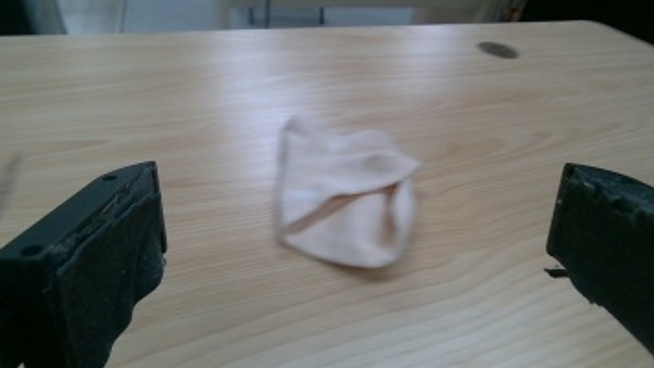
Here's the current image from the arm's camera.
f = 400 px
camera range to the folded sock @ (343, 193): 22.9 cm
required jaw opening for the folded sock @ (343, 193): 8.3 cm
